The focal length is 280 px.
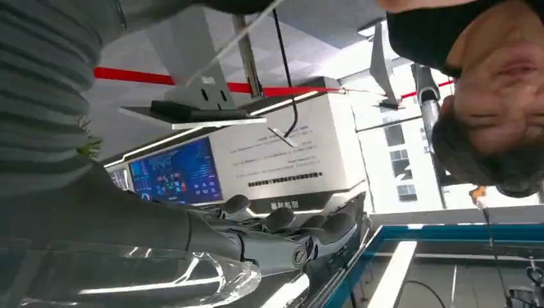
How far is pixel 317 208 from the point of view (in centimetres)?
532.8

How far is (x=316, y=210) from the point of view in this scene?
5340 mm
